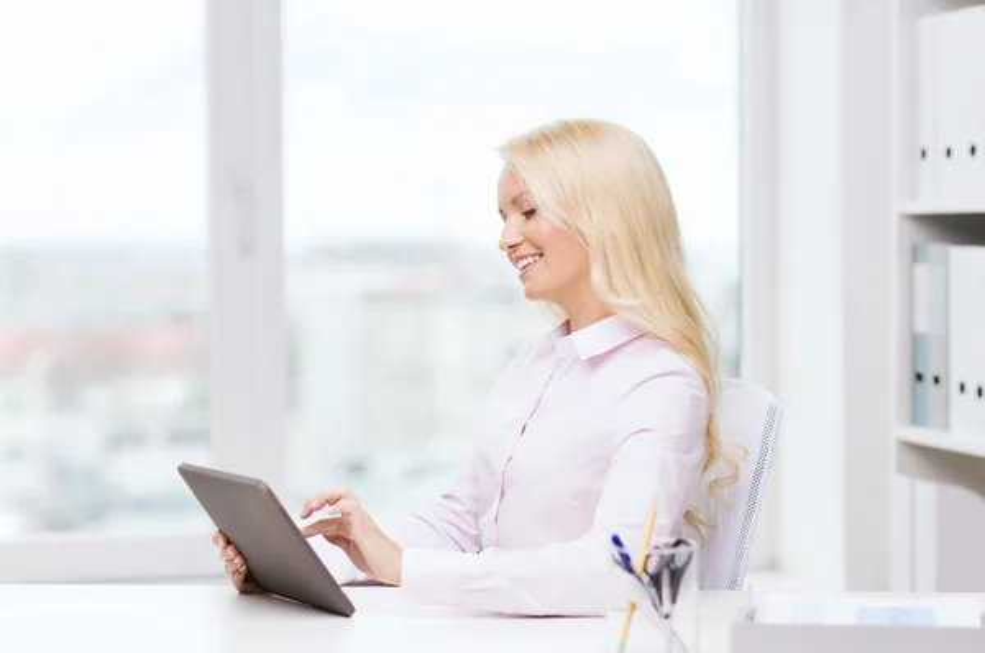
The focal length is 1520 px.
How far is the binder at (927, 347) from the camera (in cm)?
285.0
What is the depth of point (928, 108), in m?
2.848
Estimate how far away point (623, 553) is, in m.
1.528
